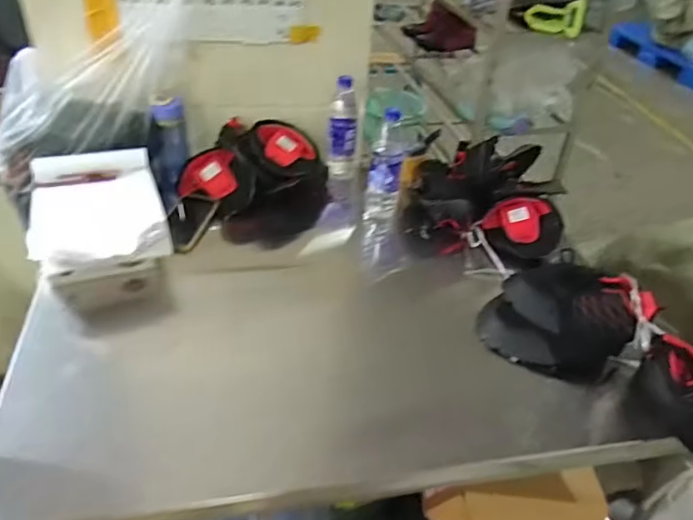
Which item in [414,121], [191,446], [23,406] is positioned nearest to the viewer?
[23,406]

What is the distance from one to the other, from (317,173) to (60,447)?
0.892 metres

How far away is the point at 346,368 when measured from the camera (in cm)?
152.7

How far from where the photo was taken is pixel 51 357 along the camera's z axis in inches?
53.73

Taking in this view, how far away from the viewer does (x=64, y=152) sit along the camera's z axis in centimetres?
109.8

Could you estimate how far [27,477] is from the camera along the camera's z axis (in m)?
1.374

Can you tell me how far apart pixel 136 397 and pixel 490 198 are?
99.0 cm

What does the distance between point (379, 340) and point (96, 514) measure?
817mm

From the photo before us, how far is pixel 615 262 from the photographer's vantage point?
1620mm

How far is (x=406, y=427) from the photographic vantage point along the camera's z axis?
1.492 meters

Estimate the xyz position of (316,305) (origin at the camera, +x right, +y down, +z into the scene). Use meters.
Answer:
(-0.077, 0.115, 1.490)

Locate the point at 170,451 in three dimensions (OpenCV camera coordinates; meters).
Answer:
(-0.457, 0.497, 1.533)

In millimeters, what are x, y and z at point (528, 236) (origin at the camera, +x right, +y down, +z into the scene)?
(368, -48, 1175)

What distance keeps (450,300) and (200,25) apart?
0.787 metres

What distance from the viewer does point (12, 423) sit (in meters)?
1.343

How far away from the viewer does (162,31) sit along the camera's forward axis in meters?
1.091

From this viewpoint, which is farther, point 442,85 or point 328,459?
point 442,85

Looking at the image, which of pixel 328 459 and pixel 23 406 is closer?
pixel 23 406

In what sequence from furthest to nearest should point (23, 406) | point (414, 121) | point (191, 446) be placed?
1. point (414, 121)
2. point (191, 446)
3. point (23, 406)

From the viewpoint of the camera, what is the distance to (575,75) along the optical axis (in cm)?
149.9

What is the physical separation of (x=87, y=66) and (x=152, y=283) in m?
0.410

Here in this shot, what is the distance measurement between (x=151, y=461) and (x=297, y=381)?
0.421 meters

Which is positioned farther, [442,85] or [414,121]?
[414,121]
